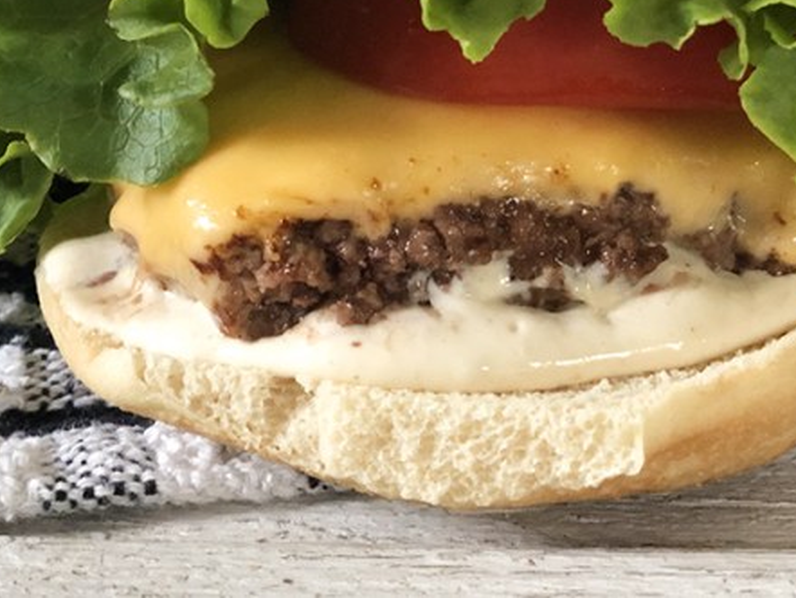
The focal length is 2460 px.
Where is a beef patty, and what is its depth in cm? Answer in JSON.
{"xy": [456, 247], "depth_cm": 29.7}
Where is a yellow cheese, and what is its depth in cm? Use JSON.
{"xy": [456, 159], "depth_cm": 29.7}
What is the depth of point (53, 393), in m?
0.324
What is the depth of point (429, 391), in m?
0.294
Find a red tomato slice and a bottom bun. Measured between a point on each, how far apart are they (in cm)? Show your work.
Red tomato slice: pixel (519, 65), depth ≈ 29.9 cm
Bottom bun: pixel (526, 422), depth ≈ 29.3 cm
Difference in the image plane ≈ 4.3 cm
Depth difference = 29.9 − 29.3 = 0.6 cm
Distance = √(difference in the image plane² + depth difference²) = √(4.3² + 0.6²) = 4.3 cm
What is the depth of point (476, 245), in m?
0.298
